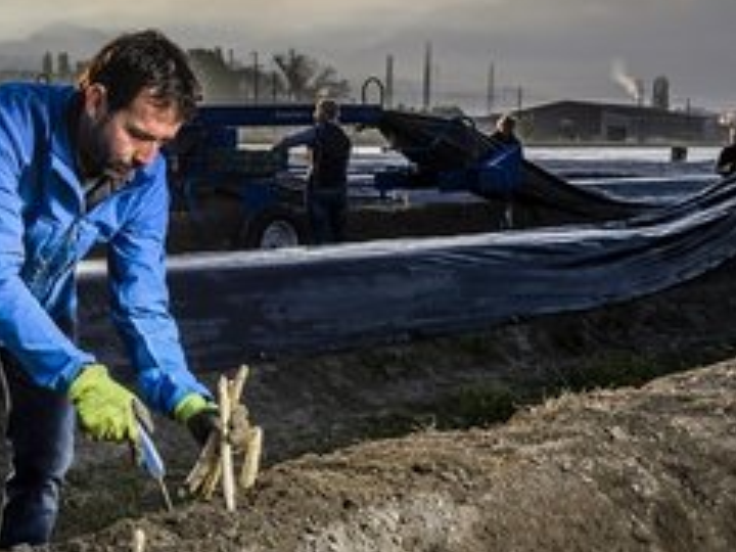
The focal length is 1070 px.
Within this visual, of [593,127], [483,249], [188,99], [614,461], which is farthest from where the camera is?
[593,127]

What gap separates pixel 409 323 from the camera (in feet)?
26.8

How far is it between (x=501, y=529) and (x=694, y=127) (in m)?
86.4

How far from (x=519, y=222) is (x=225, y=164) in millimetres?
5740

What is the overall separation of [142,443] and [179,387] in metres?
0.38

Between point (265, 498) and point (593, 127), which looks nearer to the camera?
point (265, 498)

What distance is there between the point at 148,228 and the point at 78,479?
8.54ft

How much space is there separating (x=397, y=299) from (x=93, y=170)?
5189mm

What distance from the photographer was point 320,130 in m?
11.5

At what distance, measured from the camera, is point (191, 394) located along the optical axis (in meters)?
3.18

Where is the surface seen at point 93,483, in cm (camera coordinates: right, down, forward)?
(-144, 109, 543)

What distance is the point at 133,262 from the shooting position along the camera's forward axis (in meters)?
3.29

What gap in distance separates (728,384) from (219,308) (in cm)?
304

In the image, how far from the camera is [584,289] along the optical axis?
9950 mm

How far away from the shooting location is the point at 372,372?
8.32 meters

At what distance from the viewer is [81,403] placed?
2736 millimetres

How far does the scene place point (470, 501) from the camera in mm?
3545

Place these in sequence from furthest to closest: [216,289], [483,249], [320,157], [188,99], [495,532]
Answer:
[320,157], [483,249], [216,289], [495,532], [188,99]

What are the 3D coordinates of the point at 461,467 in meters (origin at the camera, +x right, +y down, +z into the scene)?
(0.31, 0.67, 3.80)

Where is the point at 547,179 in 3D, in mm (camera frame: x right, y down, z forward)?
(2142, -1177, 13754)

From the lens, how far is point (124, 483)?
18.0 feet
